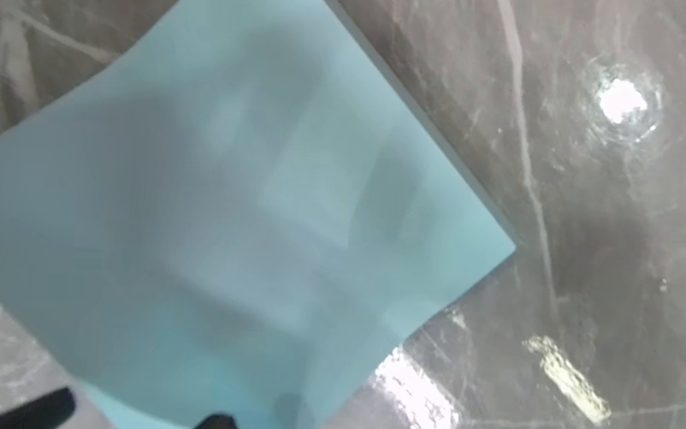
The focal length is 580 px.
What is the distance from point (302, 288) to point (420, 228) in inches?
1.07

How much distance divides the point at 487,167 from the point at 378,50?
3.3 centimetres

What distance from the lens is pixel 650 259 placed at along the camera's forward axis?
0.12m

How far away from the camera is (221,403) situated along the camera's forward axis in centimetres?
13.6

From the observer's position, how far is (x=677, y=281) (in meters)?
0.12

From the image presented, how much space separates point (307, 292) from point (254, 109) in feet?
0.12

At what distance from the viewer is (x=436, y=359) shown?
0.451 feet

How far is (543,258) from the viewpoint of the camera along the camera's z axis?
12.5 cm

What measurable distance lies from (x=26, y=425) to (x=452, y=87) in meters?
0.09

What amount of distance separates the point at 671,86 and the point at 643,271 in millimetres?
40

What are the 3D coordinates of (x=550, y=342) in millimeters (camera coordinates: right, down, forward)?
(48, 27, 130)

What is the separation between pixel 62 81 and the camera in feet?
0.46

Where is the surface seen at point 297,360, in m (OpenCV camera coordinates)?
(-0.008, 0.028, 0.134)

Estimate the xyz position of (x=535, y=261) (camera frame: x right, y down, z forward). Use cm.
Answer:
(4.3, 1.0, 12.6)

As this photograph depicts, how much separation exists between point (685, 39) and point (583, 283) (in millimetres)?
55

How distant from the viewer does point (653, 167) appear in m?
0.11

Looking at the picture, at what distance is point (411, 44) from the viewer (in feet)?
0.39

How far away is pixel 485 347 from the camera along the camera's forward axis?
134 millimetres
